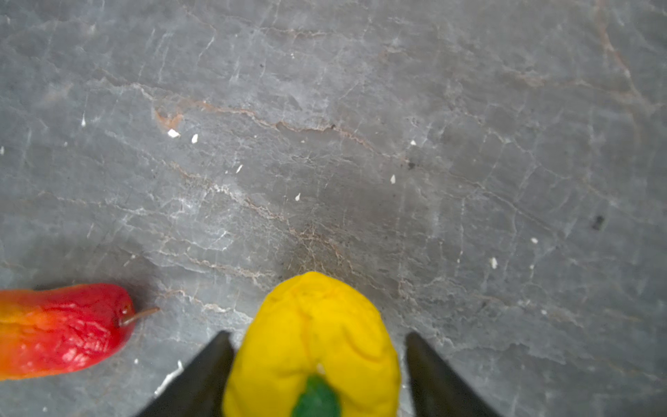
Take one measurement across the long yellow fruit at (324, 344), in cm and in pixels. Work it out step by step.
Actual span ≈ 4.9 cm
Opposite edges: (241, 344), (391, 344)
Apparent span = 391 - 241 = 150 px
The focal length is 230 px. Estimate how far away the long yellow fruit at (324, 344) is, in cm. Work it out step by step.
Distance = focal length * actual span / apparent span = 230 * 4.9 / 150 = 7.5 cm
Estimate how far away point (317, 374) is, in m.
0.07
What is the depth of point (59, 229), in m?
0.14
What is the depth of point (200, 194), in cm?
13.9
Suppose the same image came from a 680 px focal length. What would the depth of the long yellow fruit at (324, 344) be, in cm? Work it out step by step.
Distance = focal length * actual span / apparent span = 680 * 4.9 / 150 = 22.2 cm
